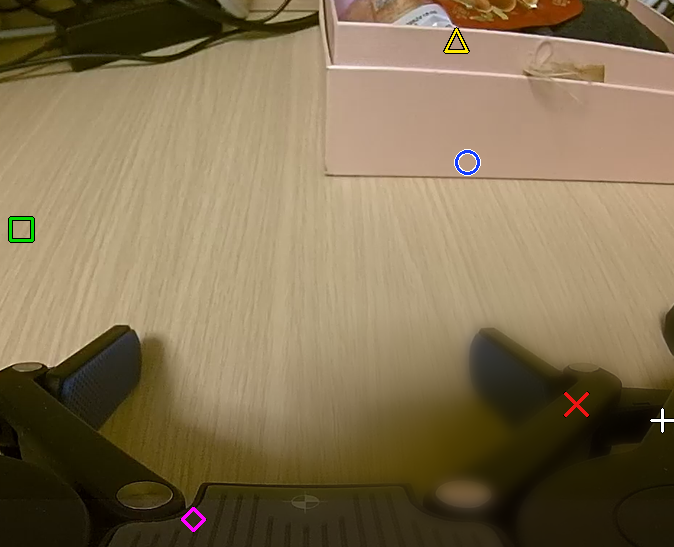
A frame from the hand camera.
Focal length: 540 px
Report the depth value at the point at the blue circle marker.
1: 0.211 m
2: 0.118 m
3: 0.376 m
1
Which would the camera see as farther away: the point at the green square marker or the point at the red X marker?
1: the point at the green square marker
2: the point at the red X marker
1
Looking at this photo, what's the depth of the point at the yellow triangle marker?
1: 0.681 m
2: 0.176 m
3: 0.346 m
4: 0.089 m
2
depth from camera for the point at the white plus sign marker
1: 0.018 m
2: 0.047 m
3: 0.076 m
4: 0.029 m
3
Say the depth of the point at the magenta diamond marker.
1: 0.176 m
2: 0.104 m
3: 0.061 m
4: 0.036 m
3
